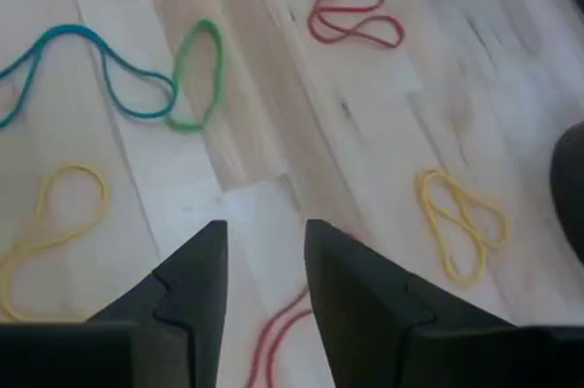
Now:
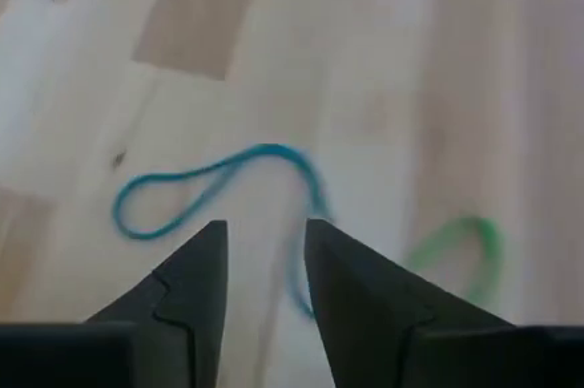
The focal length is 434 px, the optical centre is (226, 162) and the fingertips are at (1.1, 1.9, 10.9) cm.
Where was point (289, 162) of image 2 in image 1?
[75, 34]
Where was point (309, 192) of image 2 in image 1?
[98, 49]
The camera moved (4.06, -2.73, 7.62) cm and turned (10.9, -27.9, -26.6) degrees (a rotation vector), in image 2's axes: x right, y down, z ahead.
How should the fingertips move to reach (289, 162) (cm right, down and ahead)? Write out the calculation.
Match in image 1: (75, 34)
Lens distortion: small
With the camera's turn undone = (75, 34) rotated by (-10.9, 27.9, 26.6) degrees = (338, 117)
Shift in x = 338 − 289 = 49 px
Pixels from centre = 338 − 226 = 112 px
Depth = (focal length × move right − pixels from centre × move ahead) ÷ shift = (434 × 4.06 − 112 × 7.62) ÷ 49 = (1762.04 − 853.44) ÷ 49 = 908.6 ÷ 49 = 18.5 cm
Right of the camera = (x − centre x) × depth ÷ focal length = (289 − 226) × 18.5 ÷ 434 = 2.7 cm
Down from the camera = (y − centre y) × depth ÷ focal length = (162 − 162) × 18.5 ÷ 434 = 0.0 cm
From the fingertips = (right, down, depth) − fingertips = (2.7, 0.0, 18.5) − (1.1, 1.9, 10.9) = (1.6, -1.9, 7.6) cm
Between the fingers? no
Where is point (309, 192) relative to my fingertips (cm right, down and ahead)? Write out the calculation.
Match in image 1: (98, 49)
Lens distortion: small
With the camera's turn undone = (98, 49) rotated by (-10.9, 27.9, 26.6) degrees = (351, 137)
Shift in y = 137 − 192 = -55 px
Pixels from centre = 137 − 162 = -25 px
Depth = (focal length × move down − pixels from centre × move ahead) ÷ shift = (434 × (-2.73) − (-25) × 7.62) ÷ (-55) = (-1184.82 − (-190.5)) ÷ (-55) = -994.32 ÷ (-55) = 18.1 cm
Right of the camera = (x − centre x) × depth ÷ focal length = (309 − 226) × 18.1 ÷ 434 = 3.5 cm
Down from the camera = (y − centre y) × depth ÷ focal length = (192 − 162) × 18.1 ÷ 434 = 1.3 cm
From the fingertips = (right, down, depth) − fingertips = (3.5, 1.3, 18.1) − (1.1, 1.9, 10.9) = (2.4, -0.6, 7.2) cm
Between the fingers? no
